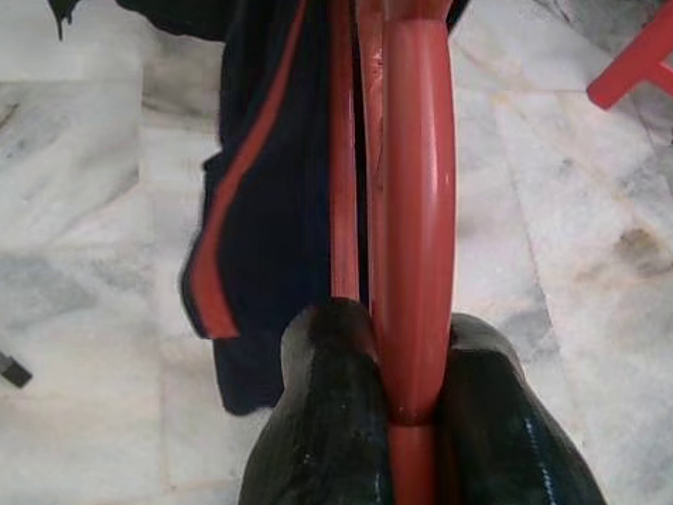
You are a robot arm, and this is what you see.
depth from camera for point column 656, row 235
Use inches. Write numbers in words.
=> forty inches
Is the camera closer to point column 505, row 270 than to point column 554, row 12?
=> yes
distance from point column 382, row 273 to point column 505, row 270? Use inches. Write numbers in words.
=> thirty-six inches
Point column 521, row 47 is less than 20 inches from camera, true?
=> no
Which has the larger depth value, point column 382, row 273 or point column 502, row 154?
=> point column 502, row 154
How far from the camera would you say point column 23, row 64 is? Use inches. Write numbers in words.
=> thirty-eight inches
In the actual world, point column 23, row 64 is how far from point column 554, row 12? Use inches. Write numbers in words.
=> forty-one inches
